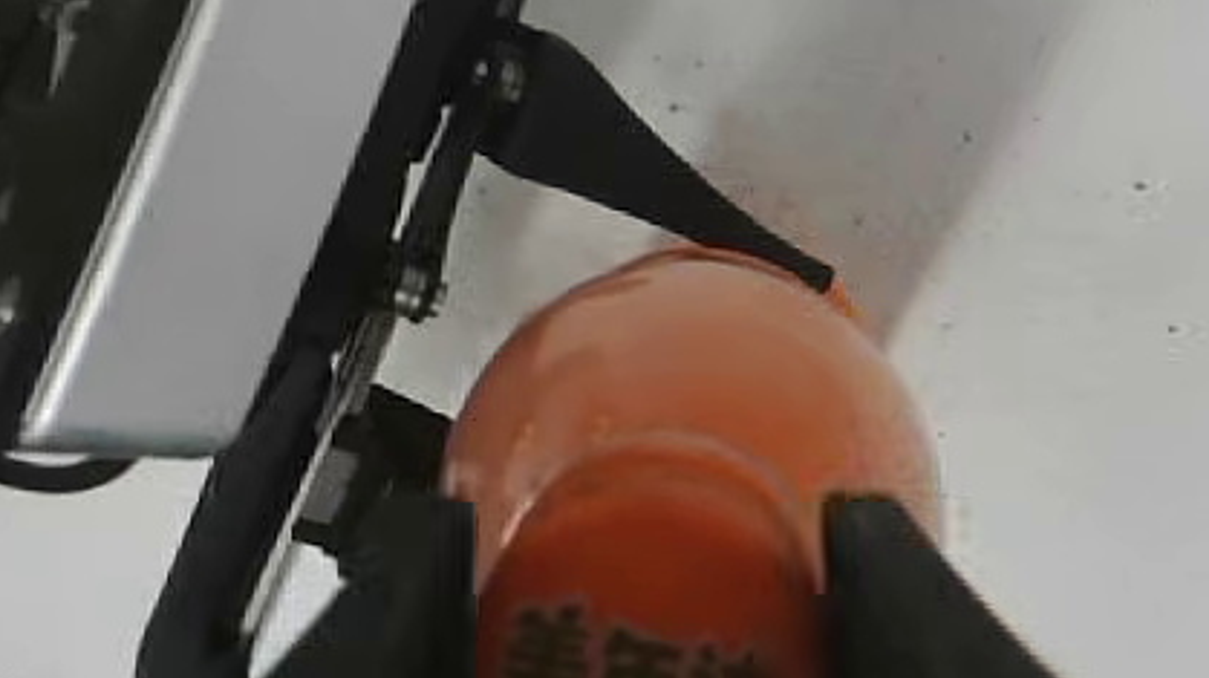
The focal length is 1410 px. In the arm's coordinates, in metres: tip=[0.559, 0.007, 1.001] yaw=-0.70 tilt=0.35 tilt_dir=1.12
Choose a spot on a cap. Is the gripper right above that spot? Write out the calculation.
Cap: at (653, 670)
Spot straight below the gripper: (653, 607)
Error right in the picture ≈ 0.001 m
Error up in the picture ≈ -0.002 m
Picture right, in the arm's axes = (cos(yaw), sin(yaw)) = (cos(-0.70), sin(-0.70)) = (0.765, -0.644)
Picture up, in the arm's axes = (-sin(yaw), cos(yaw)) = (0.644, 0.765)
Move = error right · picture right + error up · picture up = 0.001 · (0.765, -0.644) + (-0.002) · (0.644, 0.765) = (-0.001, -0.002) m
Goal = tip + move = (0.559, 0.007) + (-0.001, -0.002) = (0.558, 0.005) m
Distance to move = √((-0.001)² + (-0.002)²) = 0.002 m
Lined up (within 0.02 m)? 0.002 < 0.02, so yes
